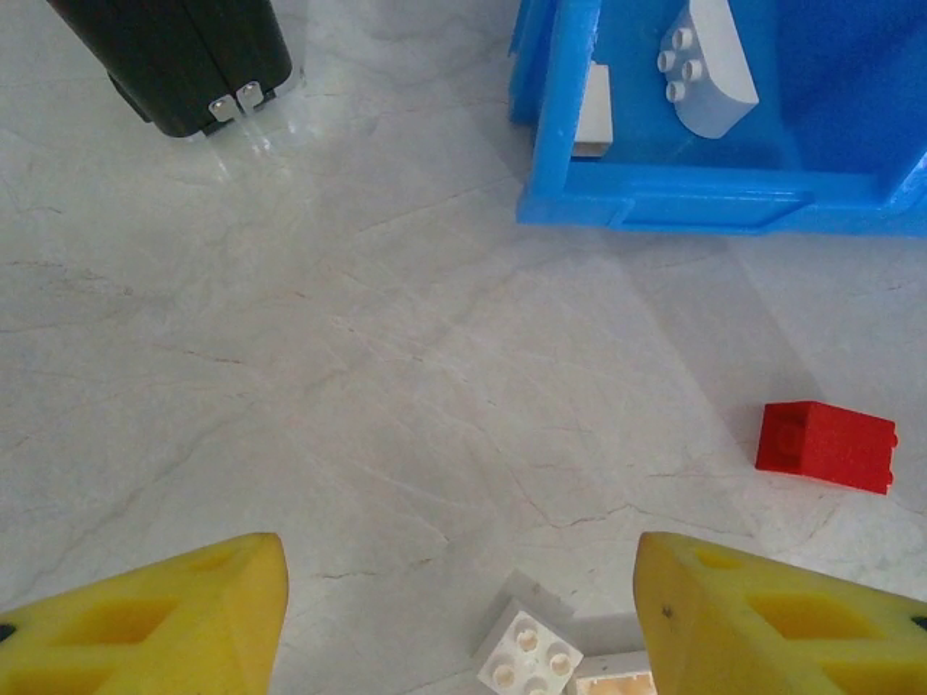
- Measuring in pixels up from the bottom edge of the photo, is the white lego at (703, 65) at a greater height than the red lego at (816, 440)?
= yes
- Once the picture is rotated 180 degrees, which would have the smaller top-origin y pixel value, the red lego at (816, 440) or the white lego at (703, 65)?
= the red lego
